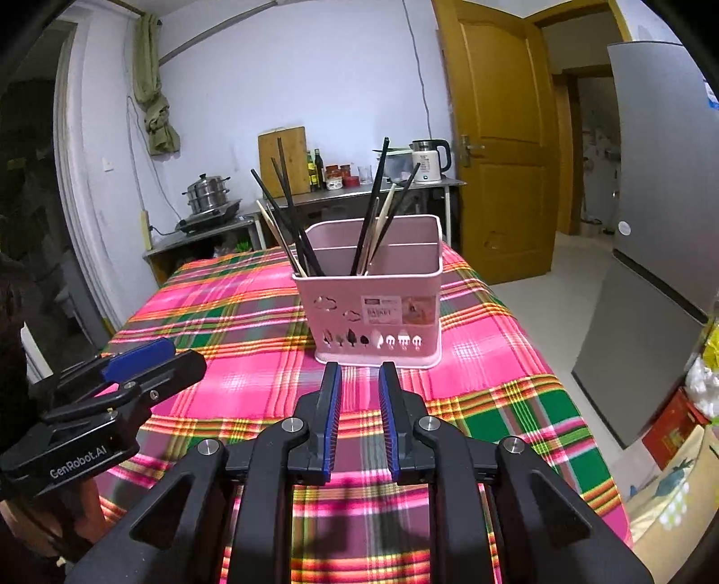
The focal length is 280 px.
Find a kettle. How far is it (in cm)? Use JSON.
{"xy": [425, 152], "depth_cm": 119.8}
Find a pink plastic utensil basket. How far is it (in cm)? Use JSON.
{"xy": [363, 321], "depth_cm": 27.5}
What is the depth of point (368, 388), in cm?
27.0
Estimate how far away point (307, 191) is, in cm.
157.5
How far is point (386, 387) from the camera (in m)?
0.103
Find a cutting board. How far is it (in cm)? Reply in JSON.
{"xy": [293, 139], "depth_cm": 144.3}
